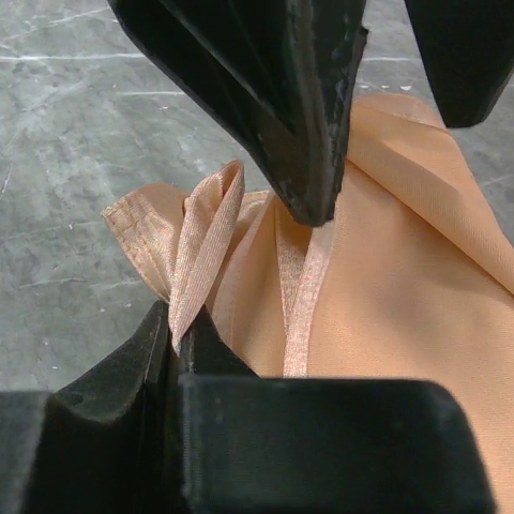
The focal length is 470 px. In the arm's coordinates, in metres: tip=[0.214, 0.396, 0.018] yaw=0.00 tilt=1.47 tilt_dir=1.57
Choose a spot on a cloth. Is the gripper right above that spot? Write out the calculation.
Cloth: pixel (392, 293)
Where the gripper would land: (183, 313)
Offset right in the picture ≈ 0.071 m
Offset up in the picture ≈ 0.010 m
Picture right, in the arm's axes = (cos(yaw), sin(yaw)) = (cos(0.00), sin(0.00)) = (1.000, 0.000)
Picture up, in the arm's axes = (-sin(yaw), cos(yaw)) = (0.000, 1.000)
Move = offset right * picture right + offset up * picture up = 0.071 * (1.000, 0.000) + 0.010 * (0.000, 1.000) = (0.071, 0.010) m
New position = tip + move = (0.214, 0.396) + (0.071, 0.010) = (0.285, 0.406) m
Length of the move = sqrt(0.071^2 + 0.010^2) = 0.072 m
Lined up (within 0.02 m)? 0.072 >= 0.02, so no
